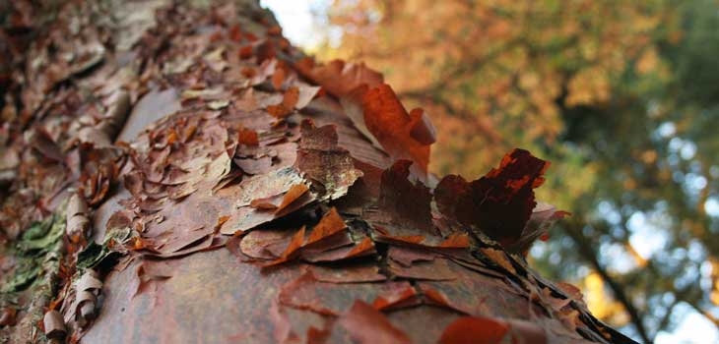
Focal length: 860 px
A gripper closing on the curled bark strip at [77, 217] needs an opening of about 1.1 cm.
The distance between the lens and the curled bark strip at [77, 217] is 40.2 cm.
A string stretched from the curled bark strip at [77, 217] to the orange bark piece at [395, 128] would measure 15.4 cm.
